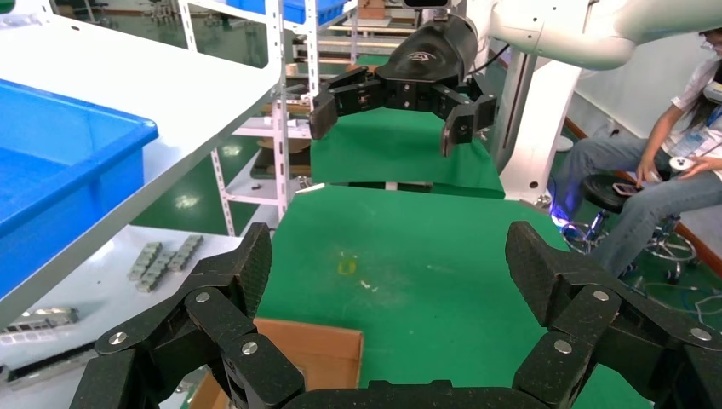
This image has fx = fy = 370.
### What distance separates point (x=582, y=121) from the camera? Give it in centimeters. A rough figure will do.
Roughly 365 centimeters from the viewpoint.

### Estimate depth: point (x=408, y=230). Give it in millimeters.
796 millimeters or so.

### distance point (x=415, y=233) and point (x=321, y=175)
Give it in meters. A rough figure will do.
They're about 0.82 meters apart.

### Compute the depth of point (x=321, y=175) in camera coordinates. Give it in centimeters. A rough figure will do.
I'd estimate 153 centimeters.

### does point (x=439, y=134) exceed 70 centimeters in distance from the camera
Yes.

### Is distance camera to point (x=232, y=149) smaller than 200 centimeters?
No.

